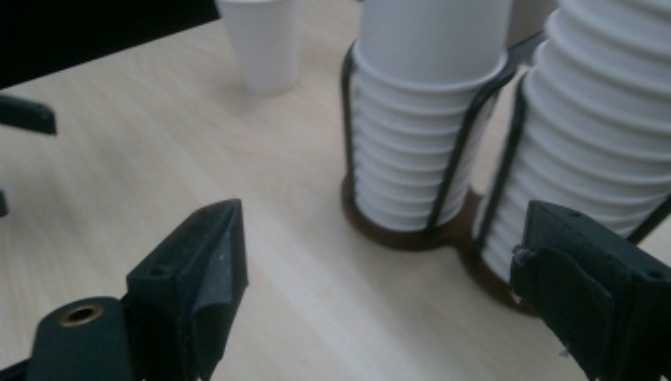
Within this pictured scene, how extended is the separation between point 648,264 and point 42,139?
1.623 feet

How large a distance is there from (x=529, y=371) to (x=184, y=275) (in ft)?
0.76

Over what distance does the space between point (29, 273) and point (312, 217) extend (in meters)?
0.21

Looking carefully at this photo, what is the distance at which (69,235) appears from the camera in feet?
1.03

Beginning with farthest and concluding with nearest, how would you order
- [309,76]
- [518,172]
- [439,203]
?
[309,76]
[439,203]
[518,172]

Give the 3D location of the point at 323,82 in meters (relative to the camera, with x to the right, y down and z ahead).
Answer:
(-0.014, -0.129, 0.470)

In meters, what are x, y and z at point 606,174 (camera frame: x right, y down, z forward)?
(0.124, -0.007, 0.174)

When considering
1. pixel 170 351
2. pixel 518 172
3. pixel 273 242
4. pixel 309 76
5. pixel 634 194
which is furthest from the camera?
pixel 309 76

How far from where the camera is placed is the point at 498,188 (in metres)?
0.22

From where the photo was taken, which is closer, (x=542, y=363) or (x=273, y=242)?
(x=542, y=363)

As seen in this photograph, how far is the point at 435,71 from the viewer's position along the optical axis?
199mm

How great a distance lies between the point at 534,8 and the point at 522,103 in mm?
1924

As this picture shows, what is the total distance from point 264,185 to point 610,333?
0.30 meters

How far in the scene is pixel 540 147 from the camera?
0.19 meters

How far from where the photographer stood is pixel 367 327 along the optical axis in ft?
0.82

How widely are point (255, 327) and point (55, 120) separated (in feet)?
0.72

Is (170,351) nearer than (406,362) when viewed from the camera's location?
Yes

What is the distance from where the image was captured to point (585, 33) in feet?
0.52

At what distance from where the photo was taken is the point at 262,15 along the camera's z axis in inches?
14.86

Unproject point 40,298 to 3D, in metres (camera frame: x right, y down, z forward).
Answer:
(-0.205, 0.076, 0.276)

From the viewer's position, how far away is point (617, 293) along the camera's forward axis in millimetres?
66

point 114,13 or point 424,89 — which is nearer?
point 424,89

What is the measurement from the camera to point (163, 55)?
0.53 m
